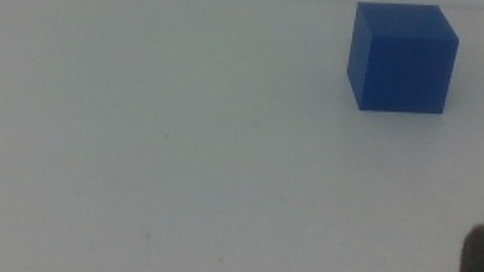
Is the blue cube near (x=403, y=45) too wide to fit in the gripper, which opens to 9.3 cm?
No
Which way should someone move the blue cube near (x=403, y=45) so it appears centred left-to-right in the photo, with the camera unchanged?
left
